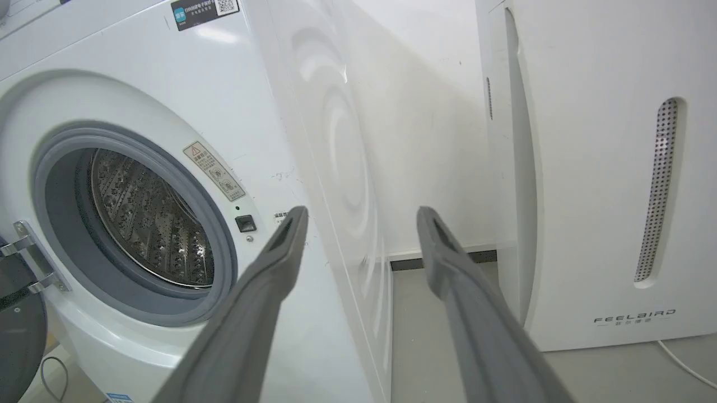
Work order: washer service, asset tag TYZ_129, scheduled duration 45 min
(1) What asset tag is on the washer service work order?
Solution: The asset tag is TYZ_129.
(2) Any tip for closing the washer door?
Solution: Swing it gently on its hinge until it latches.
(3) Would you say the surface at (287, 76) or the surface at (604, 334) is farther from the camera? Reply in plain English.
Solution: The surface at (604, 334).
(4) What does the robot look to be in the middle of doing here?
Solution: It seems to be working near an open front-loading washer with an empty gripper, possibly about to load or unload it.
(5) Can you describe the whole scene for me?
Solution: A white front-loading washing machine is on the left with its round door open, showing a metal drum. On the right is a white cabinet-like unit with a perforated vertical slot, and a pale wall and grey floor show in the gap between them. Two dark gripper fingers reach in from the bottom and hold nothing.
(6) So how far away from us is the white FEELBIRD appliance at (605, 168) in this picture? Reply in plain English.
Solution: Its depth is about 38.8 centimeters.
